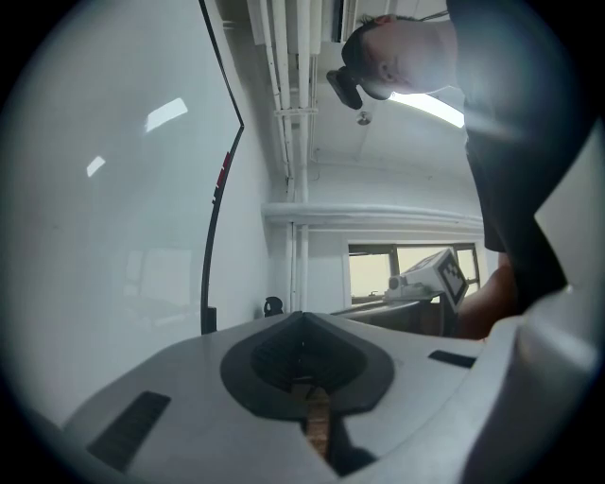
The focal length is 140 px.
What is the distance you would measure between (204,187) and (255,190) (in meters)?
1.394

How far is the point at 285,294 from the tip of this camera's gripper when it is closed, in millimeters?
1888

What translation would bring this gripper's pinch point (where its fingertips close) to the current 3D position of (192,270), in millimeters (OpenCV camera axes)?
(-224, 2, 129)

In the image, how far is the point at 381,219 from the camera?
1.874 m

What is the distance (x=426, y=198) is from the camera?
2.256 meters

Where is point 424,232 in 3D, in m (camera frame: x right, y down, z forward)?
(2.522, -0.220, 2.404)

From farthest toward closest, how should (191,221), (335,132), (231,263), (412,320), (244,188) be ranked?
1. (335,132)
2. (244,188)
3. (231,263)
4. (191,221)
5. (412,320)

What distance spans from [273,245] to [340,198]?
130.3cm

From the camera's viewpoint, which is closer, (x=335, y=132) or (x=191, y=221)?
(x=191, y=221)

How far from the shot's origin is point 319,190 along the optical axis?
7.316ft

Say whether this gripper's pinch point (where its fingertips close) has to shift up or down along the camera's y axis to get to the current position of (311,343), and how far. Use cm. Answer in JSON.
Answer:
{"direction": "down", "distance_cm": 2.1}

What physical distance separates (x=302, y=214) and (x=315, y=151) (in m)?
1.469

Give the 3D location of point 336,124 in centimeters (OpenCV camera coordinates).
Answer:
(53.4, -187.5, 184.4)

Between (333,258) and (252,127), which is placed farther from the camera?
(333,258)

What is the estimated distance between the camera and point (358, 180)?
7.627 ft

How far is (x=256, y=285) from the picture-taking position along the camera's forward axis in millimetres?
1571

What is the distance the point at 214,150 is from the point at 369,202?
2.351 metres

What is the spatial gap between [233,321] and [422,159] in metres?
3.970

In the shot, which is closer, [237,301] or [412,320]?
[412,320]

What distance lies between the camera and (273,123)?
1.694 meters

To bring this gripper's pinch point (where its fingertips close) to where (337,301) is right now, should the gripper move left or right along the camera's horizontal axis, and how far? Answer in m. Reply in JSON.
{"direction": "right", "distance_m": 0.512}

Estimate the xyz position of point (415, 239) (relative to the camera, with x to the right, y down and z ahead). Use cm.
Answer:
(219.4, -6.0, 234.6)

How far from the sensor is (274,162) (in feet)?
7.456

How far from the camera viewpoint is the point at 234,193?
1085 mm

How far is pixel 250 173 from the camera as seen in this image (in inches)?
53.25

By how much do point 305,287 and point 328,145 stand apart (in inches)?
95.46

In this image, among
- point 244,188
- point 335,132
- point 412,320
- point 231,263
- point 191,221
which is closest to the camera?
point 412,320
